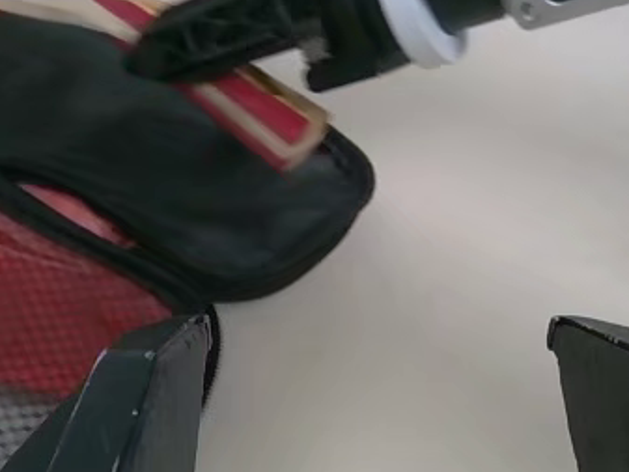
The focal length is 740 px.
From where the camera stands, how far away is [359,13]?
0.22 metres

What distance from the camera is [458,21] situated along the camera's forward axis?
0.22 meters

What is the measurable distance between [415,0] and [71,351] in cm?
14.7

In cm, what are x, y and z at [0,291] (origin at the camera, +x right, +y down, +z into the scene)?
(-10.1, 1.8, 23.6)

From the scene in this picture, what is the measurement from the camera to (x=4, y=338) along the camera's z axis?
224 millimetres

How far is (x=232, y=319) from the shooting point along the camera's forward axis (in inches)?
9.99

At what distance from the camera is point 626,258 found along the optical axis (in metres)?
0.31

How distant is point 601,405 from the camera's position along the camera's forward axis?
8.7 cm

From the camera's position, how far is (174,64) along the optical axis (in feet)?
0.83

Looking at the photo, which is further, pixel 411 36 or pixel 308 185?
pixel 308 185

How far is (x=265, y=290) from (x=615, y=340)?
0.608 ft

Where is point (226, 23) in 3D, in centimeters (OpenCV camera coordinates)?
(-2.8, -6.7, 23.7)

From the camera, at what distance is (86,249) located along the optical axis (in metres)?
0.25

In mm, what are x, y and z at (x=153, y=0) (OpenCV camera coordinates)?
(-60, -89, 283)

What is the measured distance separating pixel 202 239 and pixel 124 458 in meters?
0.20

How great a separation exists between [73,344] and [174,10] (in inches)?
4.46

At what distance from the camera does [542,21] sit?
218mm

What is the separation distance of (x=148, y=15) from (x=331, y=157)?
0.10 metres
